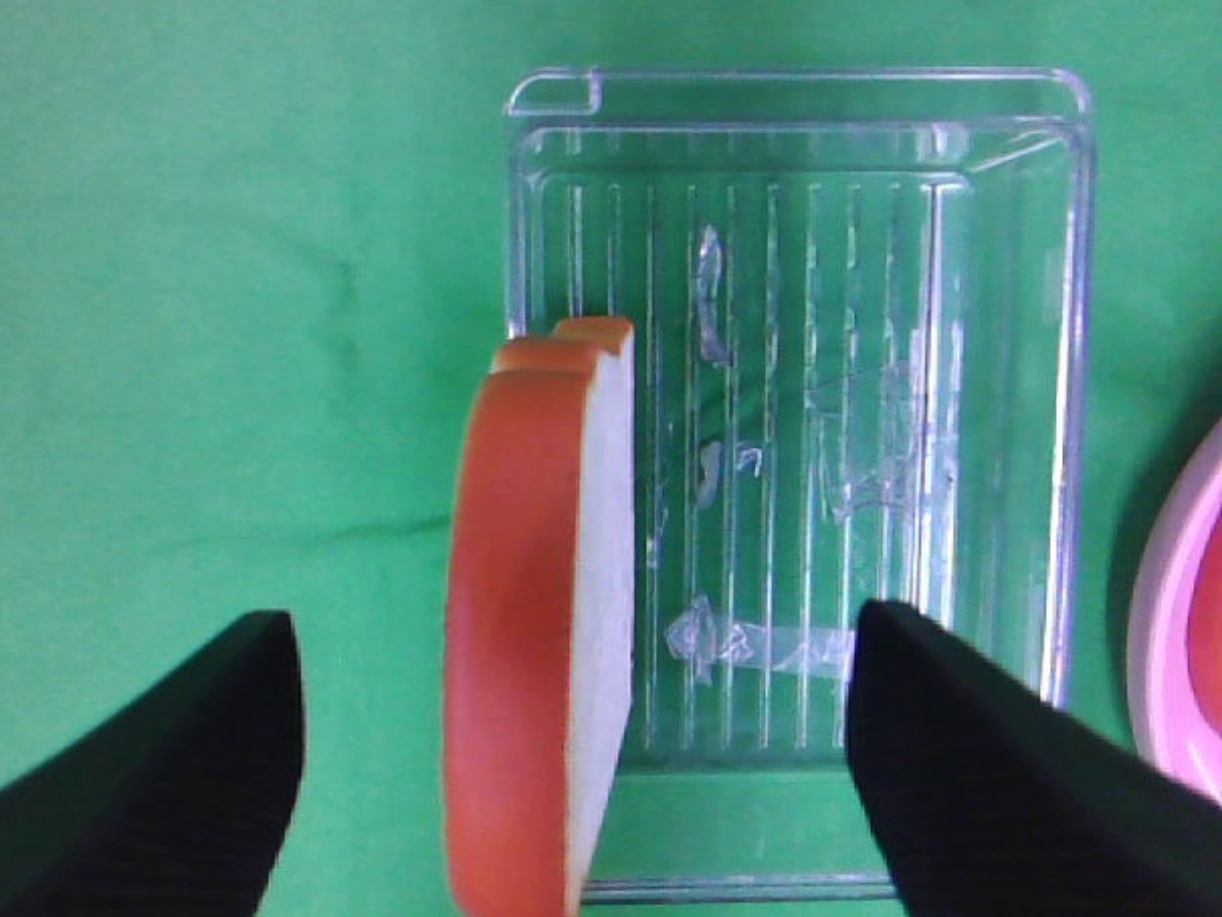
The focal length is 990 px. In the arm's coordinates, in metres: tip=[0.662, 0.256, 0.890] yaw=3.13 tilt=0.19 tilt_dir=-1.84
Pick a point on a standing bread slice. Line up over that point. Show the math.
Standing bread slice: at (514, 641)
Going straight down, the gripper lands at: (559, 601)
Offset right in the picture ≈ -0.007 m
Offset up in the picture ≈ -0.006 m
Picture right, in the arm's axes = (cos(yaw), sin(yaw)) = (cos(3.13), sin(3.13)) = (-1.000, 0.012)
Picture up, in the arm's axes = (-sin(yaw), cos(yaw)) = (-0.012, -1.000)
Move = offset right * picture right + offset up * picture up = -0.007 * (-1.000, 0.012) + (-0.006) * (-0.012, -1.000) = (0.007, 0.006) m
New position = tip + move = (0.662, 0.256) + (0.007, 0.006) = (0.669, 0.262) m
Length of the move = sqrt(0.007^2 + 0.006^2) = 0.009 m
Already lined up (within 0.02 m)? 0.009 < 0.02, so yes
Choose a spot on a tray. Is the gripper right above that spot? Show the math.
Tray: at (839, 275)
Going straight down, the gripper lands at: (559, 601)
Offset right in the picture ≈ 0.084 m
Offset up in the picture ≈ 0.043 m
Picture right, in the arm's axes = (cos(yaw), sin(yaw)) = (cos(3.13), sin(3.13)) = (-1.000, 0.012)
Picture up, in the arm's axes = (-sin(yaw), cos(yaw)) = (-0.012, -1.000)
Move = offset right * picture right + offset up * picture up = 0.084 * (-1.000, 0.012) + 0.043 * (-0.012, -1.000) = (-0.085, -0.042) m
New position = tip + move = (0.662, 0.256) + (-0.085, -0.042) = (0.577, 0.214) m
Length of the move = sqrt((-0.085)^2 + (-0.042)^2) = 0.095 m
Lined up (within 0.02 m)? 0.095 >= 0.02, so no
